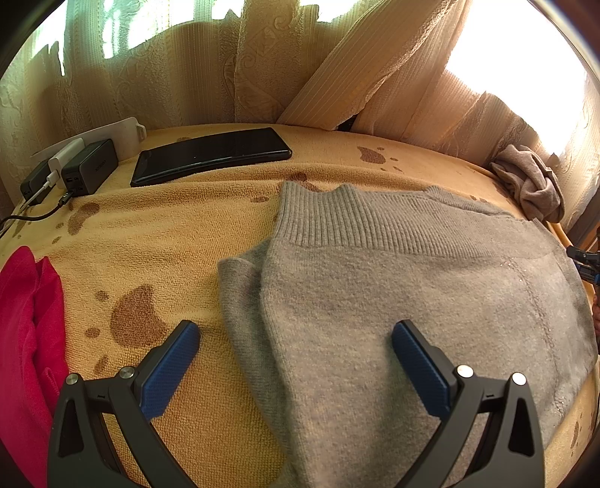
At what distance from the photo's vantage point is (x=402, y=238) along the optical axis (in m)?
0.139

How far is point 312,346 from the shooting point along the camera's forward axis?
0.285 feet

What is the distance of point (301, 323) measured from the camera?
9.6cm

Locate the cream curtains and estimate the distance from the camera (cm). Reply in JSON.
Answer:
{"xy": [188, 75], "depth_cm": 20.4}

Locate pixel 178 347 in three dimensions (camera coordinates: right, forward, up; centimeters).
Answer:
(-5.0, 8.3, -4.0)

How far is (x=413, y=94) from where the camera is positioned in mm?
228

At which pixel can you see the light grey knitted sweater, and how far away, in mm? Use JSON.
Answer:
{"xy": [394, 300], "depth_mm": 114}

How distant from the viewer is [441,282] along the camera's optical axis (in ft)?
0.421

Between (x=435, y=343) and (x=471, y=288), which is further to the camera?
(x=471, y=288)

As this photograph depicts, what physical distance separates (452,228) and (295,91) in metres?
0.235

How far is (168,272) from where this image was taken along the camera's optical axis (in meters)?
0.126

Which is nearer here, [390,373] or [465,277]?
[390,373]

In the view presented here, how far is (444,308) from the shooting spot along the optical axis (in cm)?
11.5

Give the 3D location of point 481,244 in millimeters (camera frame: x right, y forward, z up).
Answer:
(169, 159, 9)

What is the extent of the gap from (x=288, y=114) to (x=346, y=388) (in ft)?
0.968

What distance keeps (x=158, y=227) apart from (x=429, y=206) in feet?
0.729

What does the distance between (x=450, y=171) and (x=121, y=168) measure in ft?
1.434

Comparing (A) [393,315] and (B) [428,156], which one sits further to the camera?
(B) [428,156]

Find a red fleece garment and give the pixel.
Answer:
(26,338)

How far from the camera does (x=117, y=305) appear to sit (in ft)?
0.347
